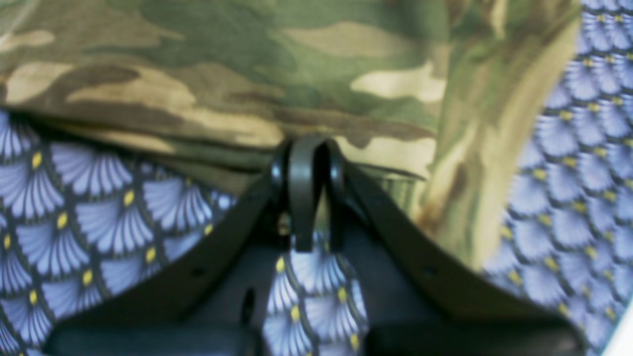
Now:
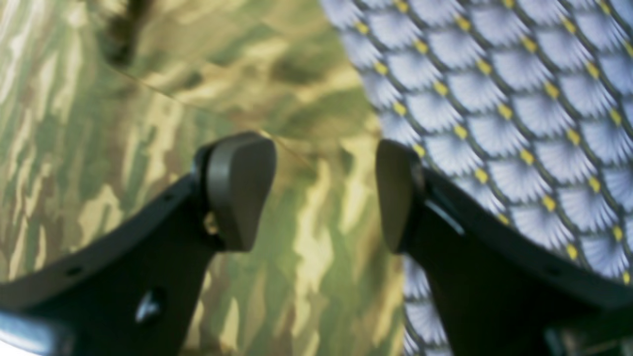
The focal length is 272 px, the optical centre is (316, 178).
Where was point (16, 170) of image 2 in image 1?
out of view
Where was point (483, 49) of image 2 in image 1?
out of view
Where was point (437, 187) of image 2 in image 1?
on the gripper
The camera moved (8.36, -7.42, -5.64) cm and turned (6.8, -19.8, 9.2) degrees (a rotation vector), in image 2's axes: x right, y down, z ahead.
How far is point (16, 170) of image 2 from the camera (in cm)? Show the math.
Match in image 1: out of view, so can't triangulate
Depth by eye ≈ 22.6 cm
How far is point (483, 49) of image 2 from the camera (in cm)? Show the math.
Match in image 1: out of view, so can't triangulate
Depth by eye ≈ 17.2 cm
